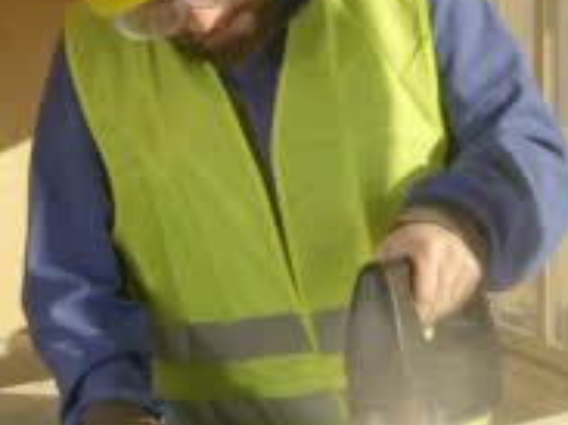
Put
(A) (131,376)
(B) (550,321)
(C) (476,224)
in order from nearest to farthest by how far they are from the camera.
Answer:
(C) (476,224)
(A) (131,376)
(B) (550,321)

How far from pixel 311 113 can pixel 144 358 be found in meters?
0.43

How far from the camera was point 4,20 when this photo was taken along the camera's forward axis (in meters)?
10.5

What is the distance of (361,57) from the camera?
7.57 feet

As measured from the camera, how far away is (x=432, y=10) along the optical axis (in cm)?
233

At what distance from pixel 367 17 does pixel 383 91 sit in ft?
0.34

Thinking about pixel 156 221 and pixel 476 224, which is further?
pixel 156 221

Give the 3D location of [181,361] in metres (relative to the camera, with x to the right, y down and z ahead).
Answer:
(-0.15, 0.22, 2.53)

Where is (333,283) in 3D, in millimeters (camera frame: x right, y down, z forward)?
(70, 100, 2365)

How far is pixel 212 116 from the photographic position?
233cm

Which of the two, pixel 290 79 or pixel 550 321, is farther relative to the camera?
pixel 550 321

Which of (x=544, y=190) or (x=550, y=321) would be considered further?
(x=550, y=321)

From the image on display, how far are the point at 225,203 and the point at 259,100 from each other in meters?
0.16

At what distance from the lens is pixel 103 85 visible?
2.38 metres

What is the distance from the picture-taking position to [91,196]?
2430 mm

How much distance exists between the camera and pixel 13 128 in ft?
34.5

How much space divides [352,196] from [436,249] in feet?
1.45

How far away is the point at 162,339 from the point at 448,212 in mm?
723

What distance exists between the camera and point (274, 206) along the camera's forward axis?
7.73ft

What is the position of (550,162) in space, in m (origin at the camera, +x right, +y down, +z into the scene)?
(0.34, -0.06, 2.15)

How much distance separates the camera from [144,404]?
230cm

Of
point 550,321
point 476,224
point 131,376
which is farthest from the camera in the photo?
point 550,321

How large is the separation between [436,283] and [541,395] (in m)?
4.01
